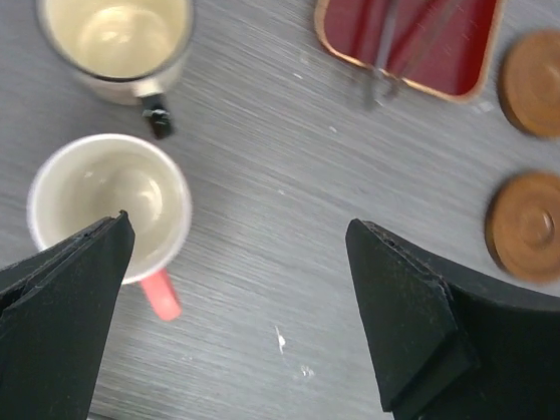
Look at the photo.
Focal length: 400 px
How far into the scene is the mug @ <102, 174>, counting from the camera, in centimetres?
~30.3 cm
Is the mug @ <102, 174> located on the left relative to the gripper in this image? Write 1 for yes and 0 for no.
1
